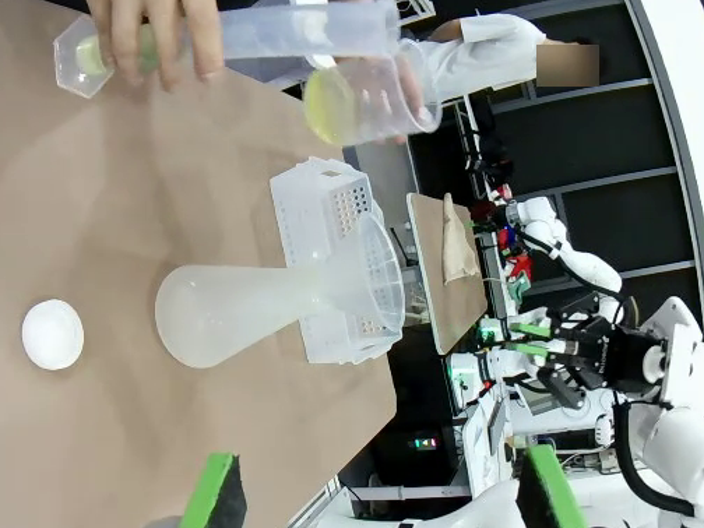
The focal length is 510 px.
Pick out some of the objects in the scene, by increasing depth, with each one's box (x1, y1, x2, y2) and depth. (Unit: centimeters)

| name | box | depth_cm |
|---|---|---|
| white round lid | [22, 299, 84, 370] | 32.7 |
| white plastic basket | [270, 158, 401, 363] | 65.7 |
| beige cloth | [443, 194, 479, 285] | 222.4 |

